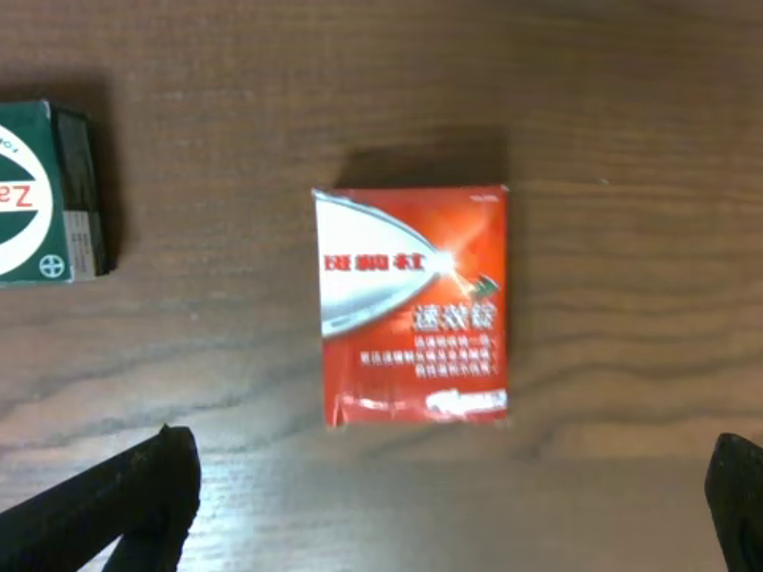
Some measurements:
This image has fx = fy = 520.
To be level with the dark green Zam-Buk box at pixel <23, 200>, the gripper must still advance 9.9 centimetres.
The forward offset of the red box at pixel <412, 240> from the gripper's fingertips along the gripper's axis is 10.1 centimetres.
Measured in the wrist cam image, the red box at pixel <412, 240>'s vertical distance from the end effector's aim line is 0.9 centimetres up.
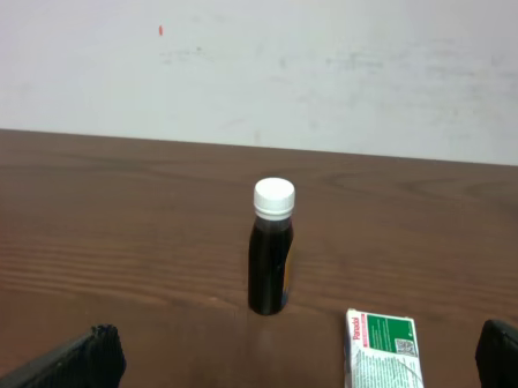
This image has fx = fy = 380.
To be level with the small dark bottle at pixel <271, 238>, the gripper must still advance 17.1 centimetres.
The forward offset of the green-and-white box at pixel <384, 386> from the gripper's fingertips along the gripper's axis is 9.0 centimetres.
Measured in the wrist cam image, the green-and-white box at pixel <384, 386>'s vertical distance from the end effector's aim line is 13.0 centimetres down.
